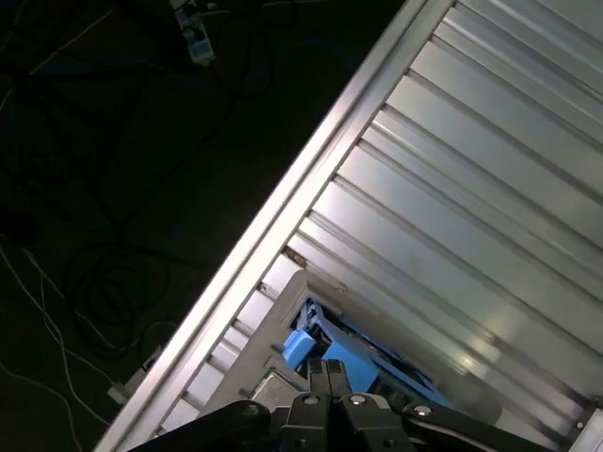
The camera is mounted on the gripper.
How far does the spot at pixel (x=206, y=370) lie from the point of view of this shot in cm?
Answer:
33.4 cm
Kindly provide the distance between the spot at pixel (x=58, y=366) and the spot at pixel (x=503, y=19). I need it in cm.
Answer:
142.7 cm
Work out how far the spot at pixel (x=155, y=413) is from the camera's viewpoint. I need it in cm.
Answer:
33.3 cm
